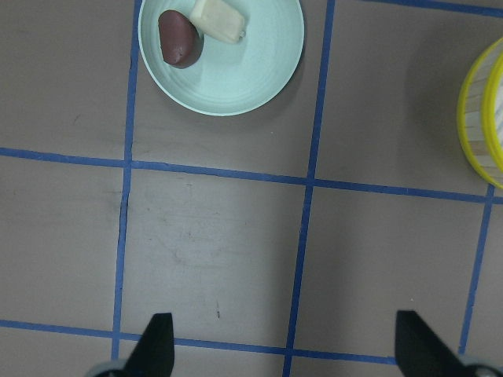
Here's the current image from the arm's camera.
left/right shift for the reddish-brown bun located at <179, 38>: 3.9 in to the left
